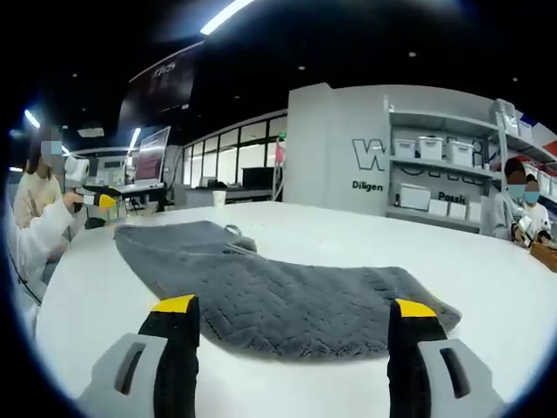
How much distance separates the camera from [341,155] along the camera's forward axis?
2.580m

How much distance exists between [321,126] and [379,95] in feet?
3.571

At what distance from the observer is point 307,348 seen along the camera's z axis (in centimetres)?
12.3

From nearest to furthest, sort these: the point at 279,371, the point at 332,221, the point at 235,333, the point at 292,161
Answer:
the point at 279,371 < the point at 235,333 < the point at 332,221 < the point at 292,161

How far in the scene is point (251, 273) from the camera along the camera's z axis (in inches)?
9.11

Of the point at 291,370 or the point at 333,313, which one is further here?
the point at 333,313

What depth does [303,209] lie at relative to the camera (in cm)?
101.9

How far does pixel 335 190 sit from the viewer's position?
2725 millimetres

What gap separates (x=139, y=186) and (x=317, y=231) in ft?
2.214

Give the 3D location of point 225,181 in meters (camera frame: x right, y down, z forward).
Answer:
(-1.814, -1.053, 5.031)

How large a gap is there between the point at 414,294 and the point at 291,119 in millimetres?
3151

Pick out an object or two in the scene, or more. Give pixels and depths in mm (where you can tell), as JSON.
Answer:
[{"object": "shelving", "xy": [435, 174], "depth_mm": 1817}, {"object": "shelf bin", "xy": [457, 211]}, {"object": "grey wall", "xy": [349, 148], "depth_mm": 2498}, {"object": "towel", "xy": [287, 300], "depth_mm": 190}]

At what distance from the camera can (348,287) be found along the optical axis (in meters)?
0.221

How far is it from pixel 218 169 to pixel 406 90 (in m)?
5.137

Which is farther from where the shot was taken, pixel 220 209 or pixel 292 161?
pixel 292 161

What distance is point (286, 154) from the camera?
2947 mm

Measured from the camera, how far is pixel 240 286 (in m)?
0.193

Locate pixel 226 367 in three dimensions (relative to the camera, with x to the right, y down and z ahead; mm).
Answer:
(-50, 120, 106)
